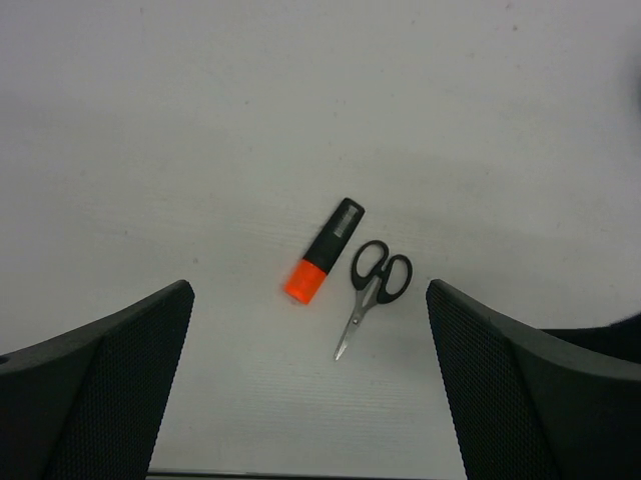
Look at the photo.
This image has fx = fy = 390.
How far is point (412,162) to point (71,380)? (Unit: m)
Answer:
0.36 m
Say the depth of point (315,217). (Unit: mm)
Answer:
364 mm
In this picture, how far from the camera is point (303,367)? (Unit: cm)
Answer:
35 cm
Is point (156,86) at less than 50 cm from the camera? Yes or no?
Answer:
yes
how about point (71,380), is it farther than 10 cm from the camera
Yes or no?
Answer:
no
